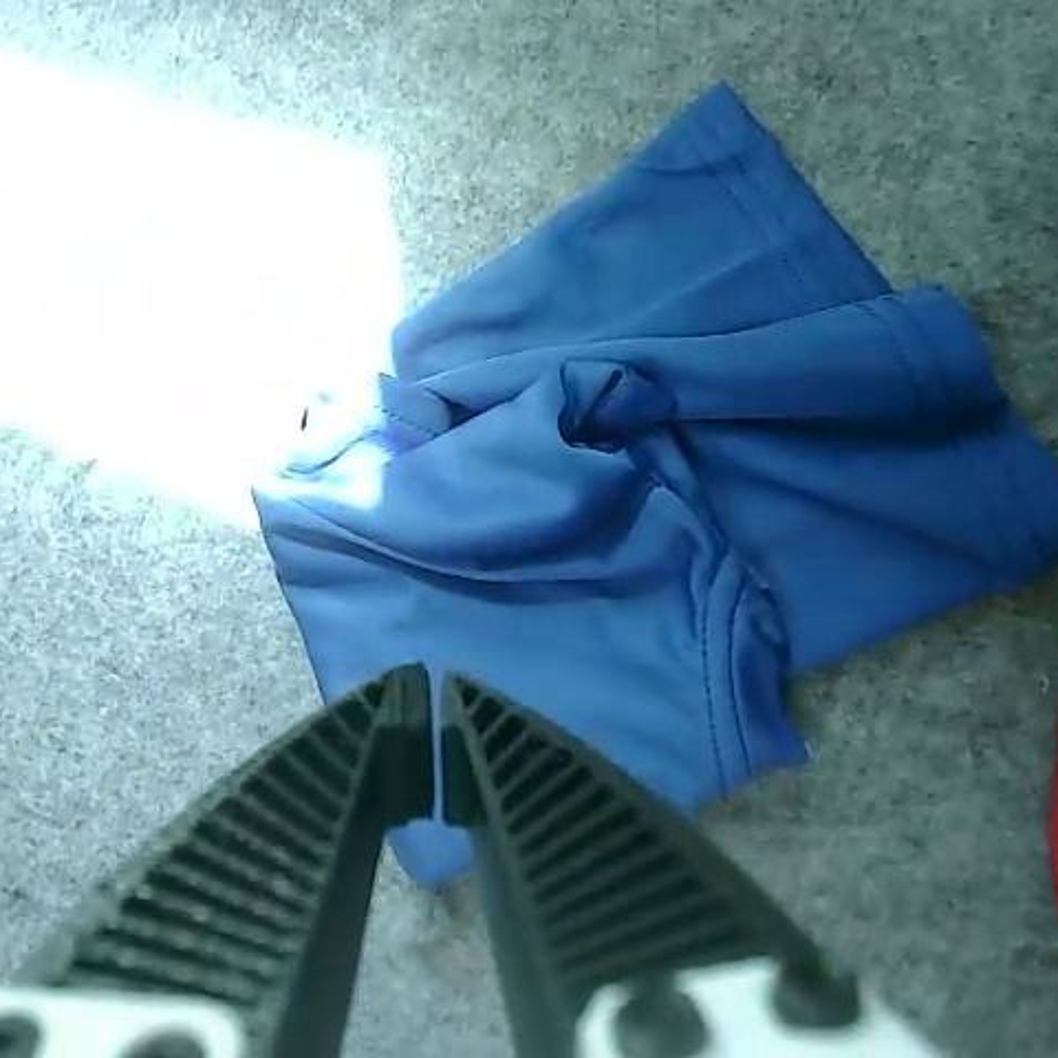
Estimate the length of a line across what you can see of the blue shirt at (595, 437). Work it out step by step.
Physical span ≈ 15.0 cm
Endpoints: (469, 275), (783, 679)
Apparent span = sqrt((783 - 469)^2 + (679 - 275)^2) = 512 px
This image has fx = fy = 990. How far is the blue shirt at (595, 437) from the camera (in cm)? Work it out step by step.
Depth = focal length * physical span / apparent span = 990 * 15.0 / 512 = 29.0 cm
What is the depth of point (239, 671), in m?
0.321
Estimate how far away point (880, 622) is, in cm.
27.4
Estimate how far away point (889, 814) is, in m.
0.277
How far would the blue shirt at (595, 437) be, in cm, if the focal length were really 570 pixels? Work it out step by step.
Depth = focal length * physical span / apparent span = 570 * 15.0 / 512 = 16.7 cm
